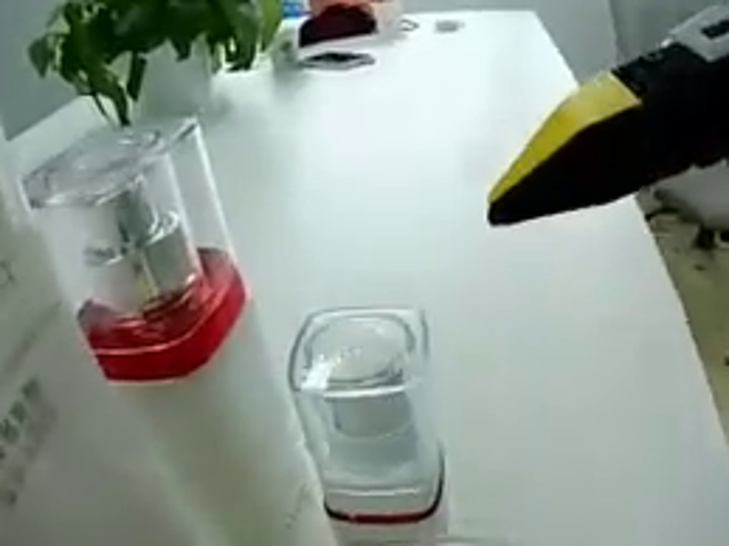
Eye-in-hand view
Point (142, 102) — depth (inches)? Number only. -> 33.9
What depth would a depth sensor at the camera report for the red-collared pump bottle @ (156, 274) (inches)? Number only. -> 5.0
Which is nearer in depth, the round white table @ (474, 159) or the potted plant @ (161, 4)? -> round white table
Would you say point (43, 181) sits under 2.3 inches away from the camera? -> no
